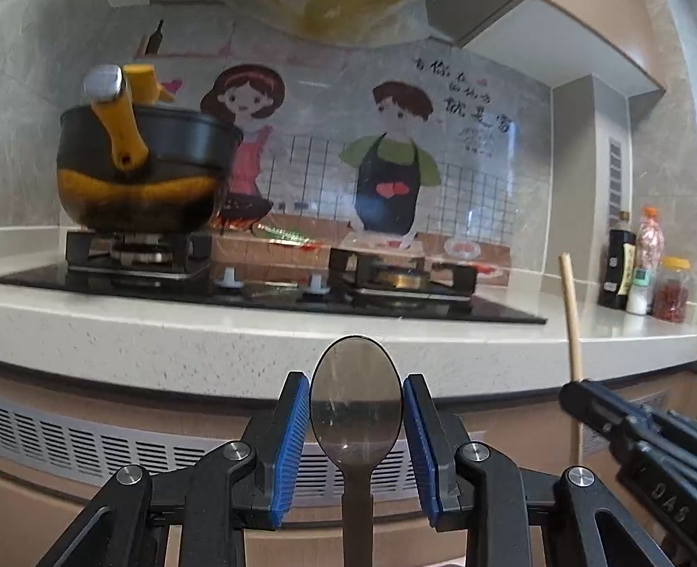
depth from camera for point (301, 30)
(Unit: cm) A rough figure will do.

Around 69 centimetres.

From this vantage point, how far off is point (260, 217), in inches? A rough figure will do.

32 inches, roughly.

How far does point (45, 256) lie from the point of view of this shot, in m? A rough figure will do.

Around 0.49 metres.

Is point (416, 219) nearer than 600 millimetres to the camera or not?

No.

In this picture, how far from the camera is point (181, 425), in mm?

I'd estimate 268 millimetres.

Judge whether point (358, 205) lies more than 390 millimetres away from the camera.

Yes.

